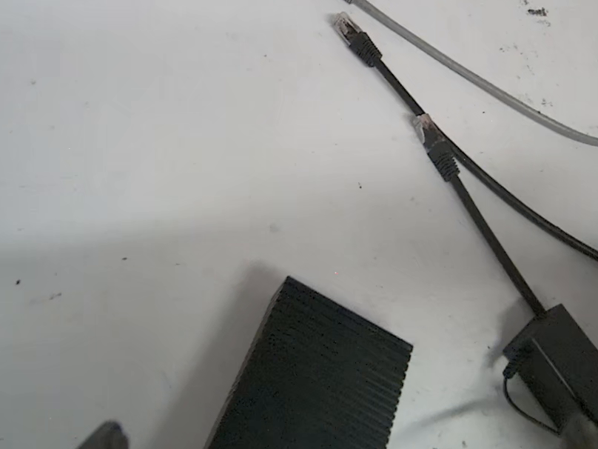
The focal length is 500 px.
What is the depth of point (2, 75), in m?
0.26
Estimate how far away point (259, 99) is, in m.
0.31
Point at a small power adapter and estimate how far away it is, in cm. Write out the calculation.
Location: (573, 383)
Edges: (537, 400), (593, 344)
Apparent size = sqrt((593 - 537)**2 + (400 - 344)**2) = 79 px
Physical size ~ 4.0 cm
Distance = focal length * physical size / apparent size = 500 * 4.0 / 79 = 25.3 cm
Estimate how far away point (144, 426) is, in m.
0.20
